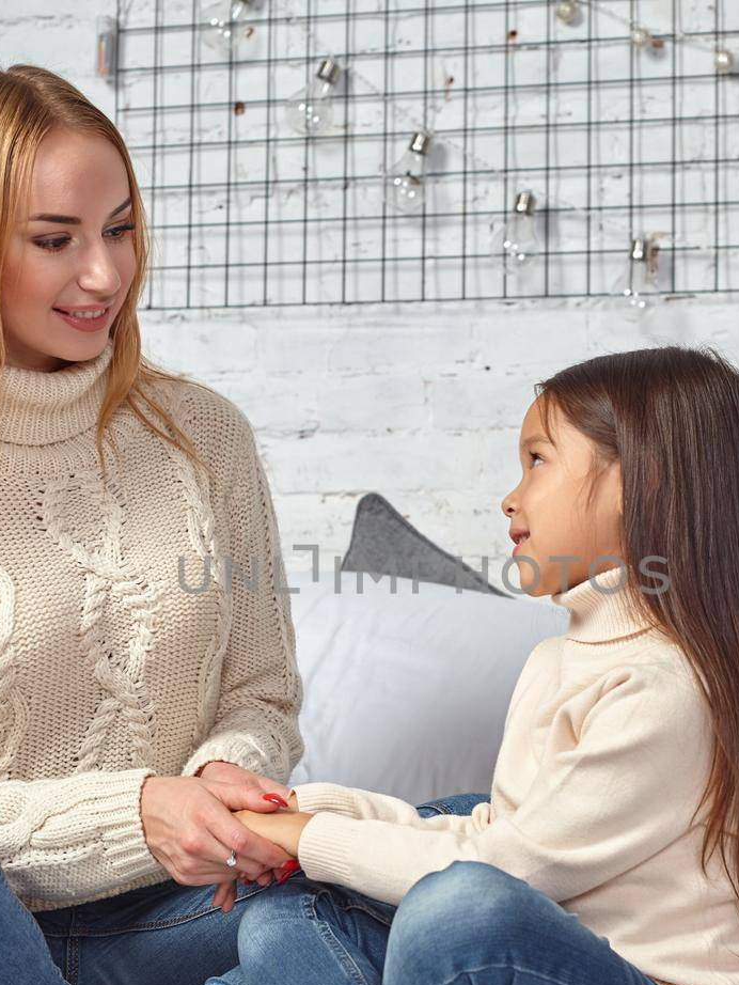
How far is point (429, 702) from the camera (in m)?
1.807
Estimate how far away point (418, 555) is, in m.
2.055
